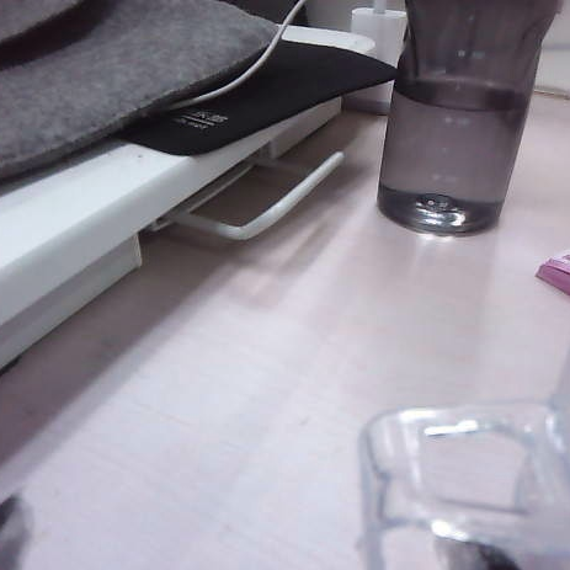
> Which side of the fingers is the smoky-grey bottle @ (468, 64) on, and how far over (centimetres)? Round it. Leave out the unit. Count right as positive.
9
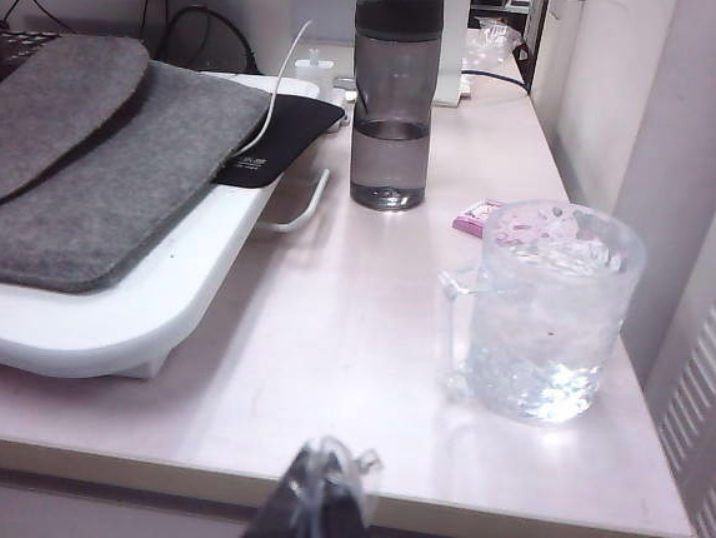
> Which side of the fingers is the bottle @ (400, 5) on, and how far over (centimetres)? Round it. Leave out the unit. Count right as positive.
3
